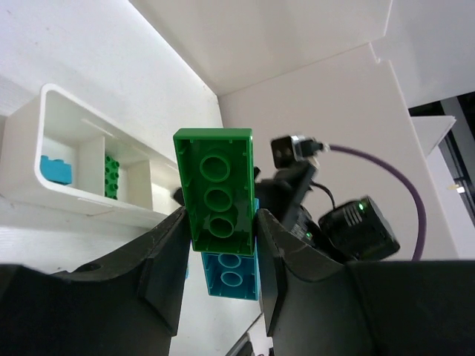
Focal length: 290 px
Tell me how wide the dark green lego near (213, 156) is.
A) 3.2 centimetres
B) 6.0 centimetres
A) 3.2 centimetres
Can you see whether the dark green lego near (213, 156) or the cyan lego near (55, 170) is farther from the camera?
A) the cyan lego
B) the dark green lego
A) the cyan lego
